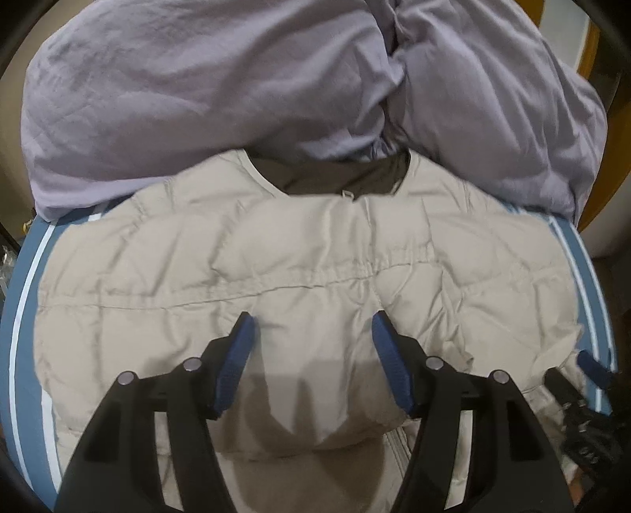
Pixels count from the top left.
Out of the beige quilted puffer jacket at 315,276 and point 444,216, which is closer in? Answer: beige quilted puffer jacket at 315,276
Need depth of point 276,209 from the camera. [m] Answer: 0.151
What distance separates the rumpled lilac duvet at 236,79 from the camera, in m? Answer: 0.180
Is point 113,185 less than 0.44 m away from where the picture was taken? Answer: Yes.
Straight-line distance, the rumpled lilac duvet at 236,79 to the beige quilted puffer jacket at 315,276, in m? Answer: 0.204
Depth reading at point 246,122, in m? Answer: 0.218
distance camera point 160,181
[m] Answer: 0.246
Is distance camera to point 496,274 smaller than 0.1 m? Answer: No.
